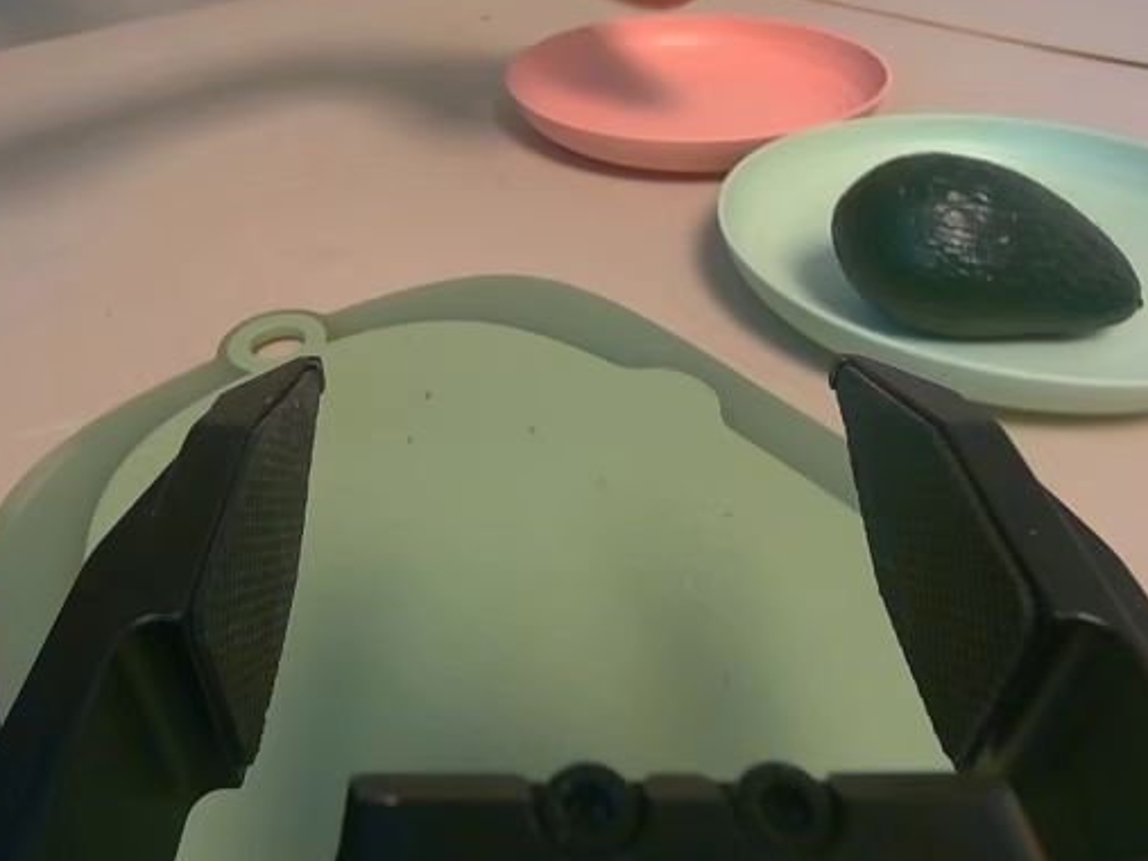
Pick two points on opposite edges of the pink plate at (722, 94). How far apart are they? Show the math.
Actual size ≈ 18.2 cm
Opposite edges: (512, 94), (884, 94)
Size in the image = 884 - 512 = 372 px
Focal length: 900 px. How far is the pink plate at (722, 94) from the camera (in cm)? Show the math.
Depth = focal length * actual size / size in the image = 900 * 18.2 / 372 = 44.0 cm
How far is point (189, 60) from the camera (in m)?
0.60
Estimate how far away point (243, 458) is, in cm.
9.8
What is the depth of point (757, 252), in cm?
33.5
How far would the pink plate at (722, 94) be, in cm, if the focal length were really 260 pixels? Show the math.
Depth = focal length * actual size / size in the image = 260 * 18.2 / 372 = 12.7 cm
